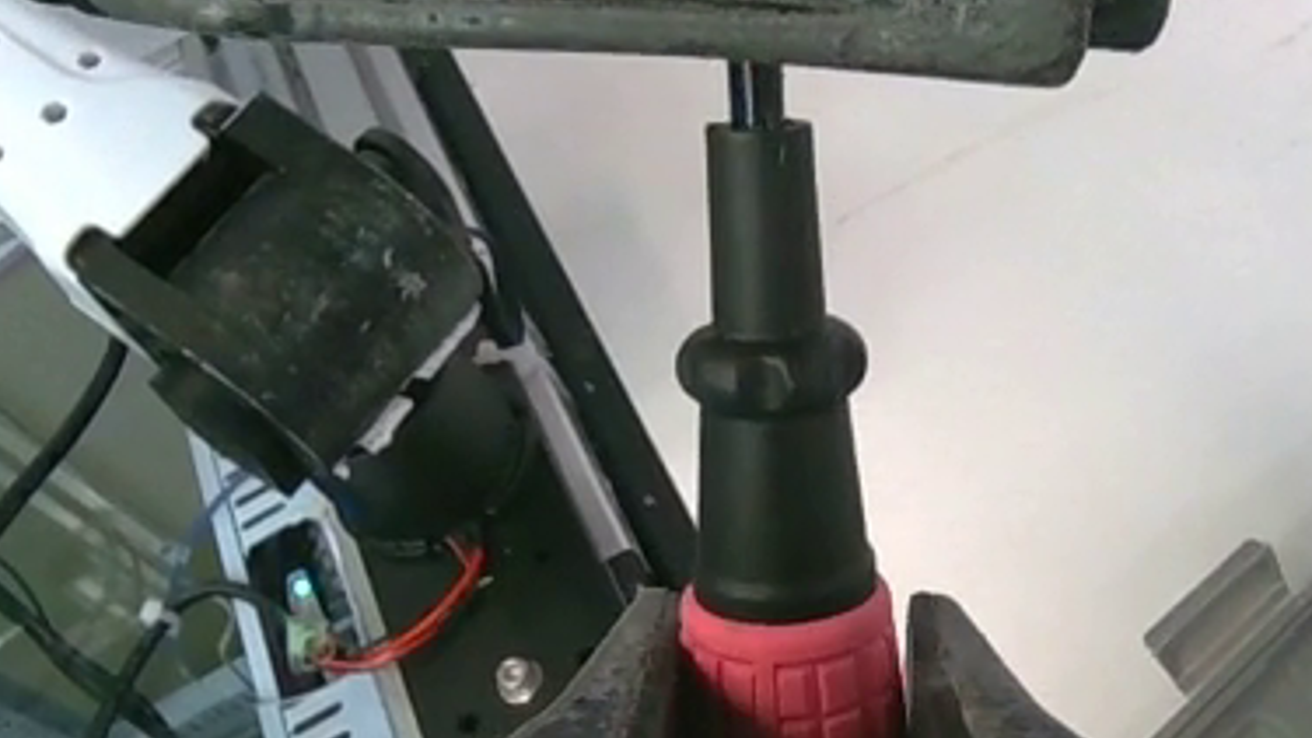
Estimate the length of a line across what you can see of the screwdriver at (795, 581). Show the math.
Real span ≈ 1.6 cm
Endpoints: (695, 586), (877, 577)
Span in pixels = √((877 - 695)² + (586 - 577)²) = 182 px
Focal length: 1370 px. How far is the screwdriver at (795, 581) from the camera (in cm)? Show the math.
Distance from the camera = focal length · real span / span in pixels = 1370 · 1.6 / 182 = 12.0 cm
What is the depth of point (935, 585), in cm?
40.2
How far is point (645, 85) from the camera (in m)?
0.539
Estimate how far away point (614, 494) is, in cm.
44.7
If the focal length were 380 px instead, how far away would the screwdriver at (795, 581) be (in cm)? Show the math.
Distance from the camera = focal length · real span / span in pixels = 380 · 1.6 / 182 = 3.3 cm
